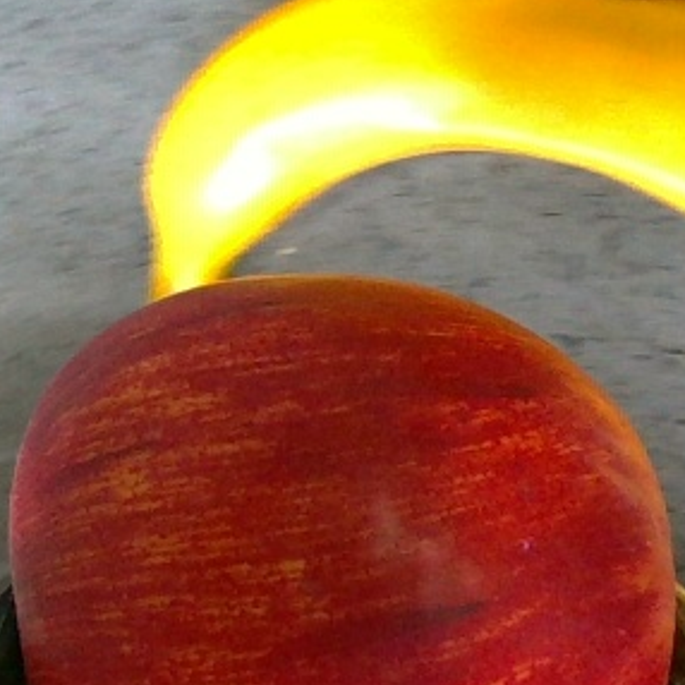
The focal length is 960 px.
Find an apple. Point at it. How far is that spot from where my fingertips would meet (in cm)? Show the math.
Where the fingertips would meet: at (329, 604), depth: about 10.2 cm
Apple: at (346, 556), depth: about 7.1 cm
Forward = object depth - fingertip depth = 7.1 - 10.2 = -3.1 cm
Right of the fingertips: about -0.1 cm
Down from the fingertips: about -1.0 cm
Total distance = sqrt(forward^2 + right^2 + down^2) = sqrt((-3.1)^2 + (-0.1)^2 + (-1.0)^2) = 3.3 cm
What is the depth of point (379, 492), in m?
0.07
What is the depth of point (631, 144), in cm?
17.7
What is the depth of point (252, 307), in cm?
8.6
